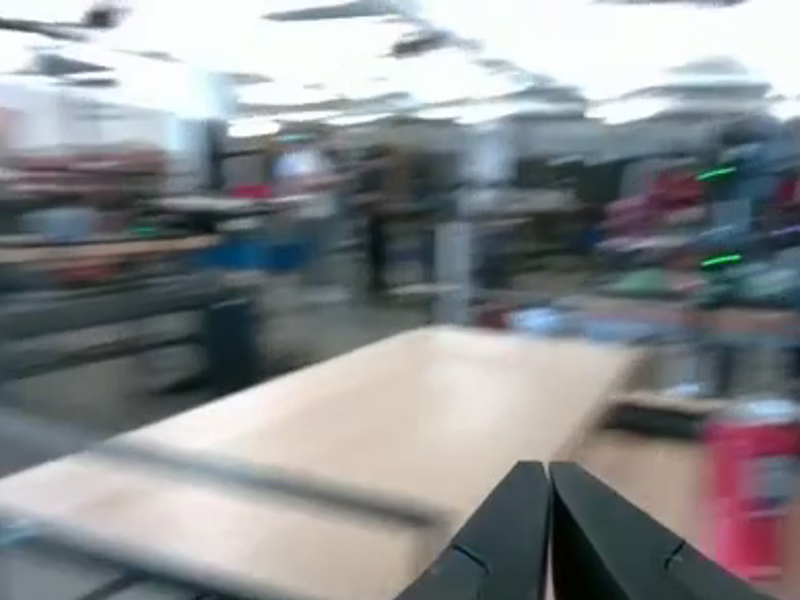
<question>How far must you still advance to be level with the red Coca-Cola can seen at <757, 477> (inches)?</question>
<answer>11.9in</answer>
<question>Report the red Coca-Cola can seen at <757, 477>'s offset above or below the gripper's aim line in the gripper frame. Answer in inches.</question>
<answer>down: 6.3in</answer>
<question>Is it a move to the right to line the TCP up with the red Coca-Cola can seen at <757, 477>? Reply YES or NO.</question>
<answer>YES</answer>
